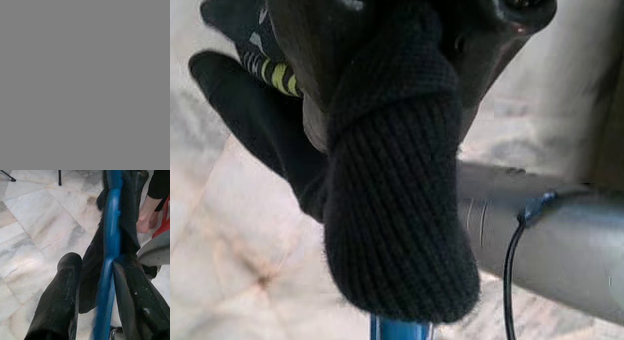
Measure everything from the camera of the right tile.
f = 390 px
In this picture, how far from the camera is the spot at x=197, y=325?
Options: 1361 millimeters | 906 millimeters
906 millimeters
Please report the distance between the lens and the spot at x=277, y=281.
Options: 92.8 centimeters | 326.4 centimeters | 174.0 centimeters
92.8 centimeters
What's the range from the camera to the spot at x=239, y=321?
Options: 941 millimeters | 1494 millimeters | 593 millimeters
941 millimeters
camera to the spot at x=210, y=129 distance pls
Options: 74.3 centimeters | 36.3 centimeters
74.3 centimeters
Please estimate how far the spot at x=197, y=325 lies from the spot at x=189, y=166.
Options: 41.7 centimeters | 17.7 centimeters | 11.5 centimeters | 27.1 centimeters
41.7 centimeters
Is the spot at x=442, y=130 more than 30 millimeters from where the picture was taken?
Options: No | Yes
Yes
